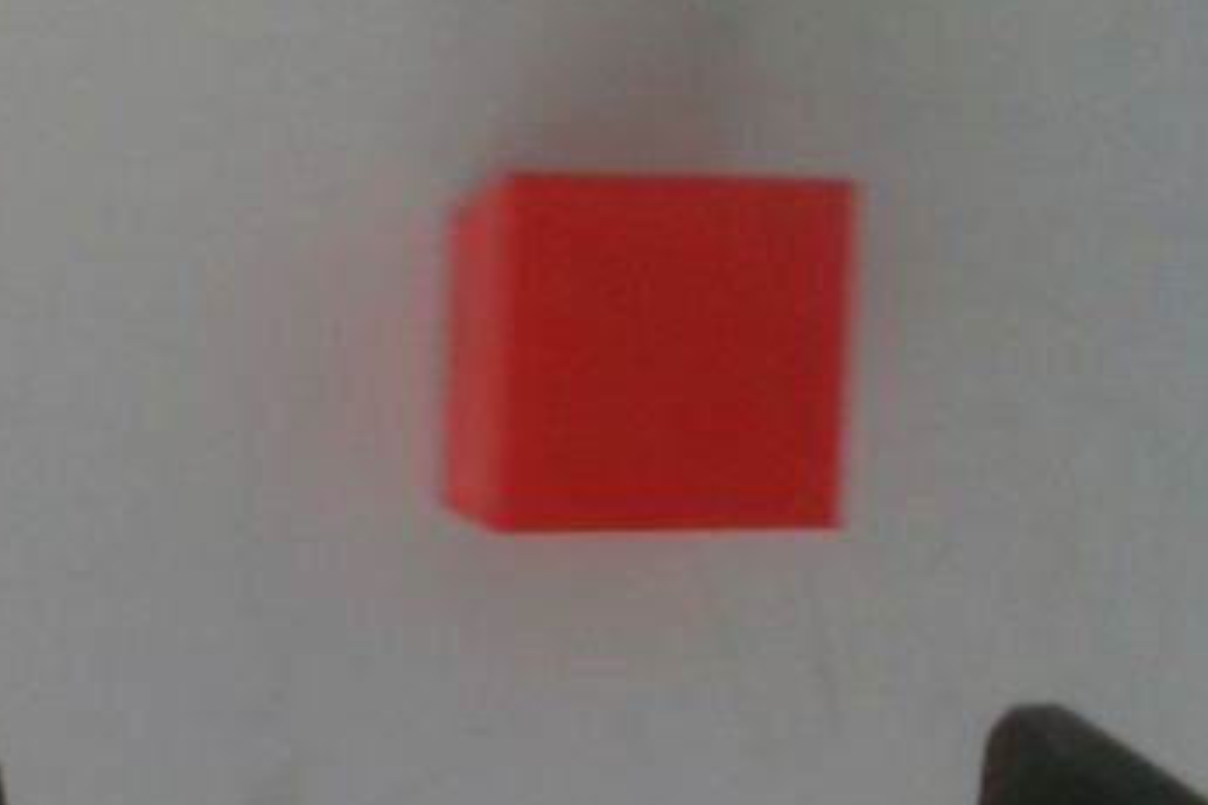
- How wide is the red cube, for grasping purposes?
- Approximately 0.060 meters
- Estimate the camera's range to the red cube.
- Approximately 0.227 meters
